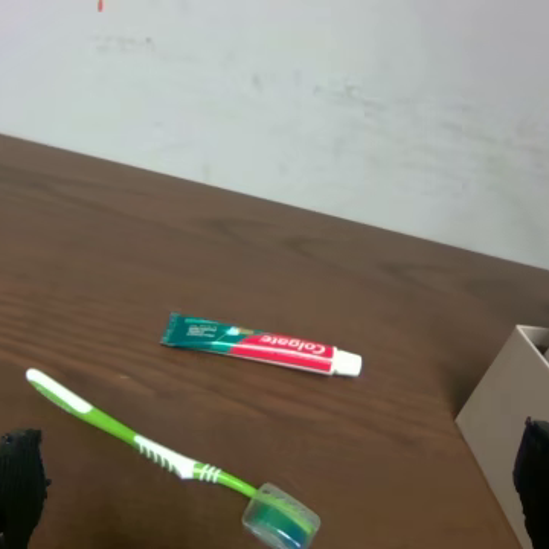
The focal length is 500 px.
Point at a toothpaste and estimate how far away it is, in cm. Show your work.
Position in the image: (200, 334)
Endpoints: (167, 328), (360, 368)
Apparent span = sqrt((360 - 167)^2 + (368 - 328)^2) = 197 px
Physical span ≈ 14.6 cm
Depth = focal length * physical span / apparent span = 500 * 14.6 / 197 = 37.1 cm
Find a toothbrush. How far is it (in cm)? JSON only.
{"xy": [282, 520], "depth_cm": 25.2}
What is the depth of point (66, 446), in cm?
27.4
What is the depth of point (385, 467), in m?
0.32
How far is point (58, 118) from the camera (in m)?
0.58
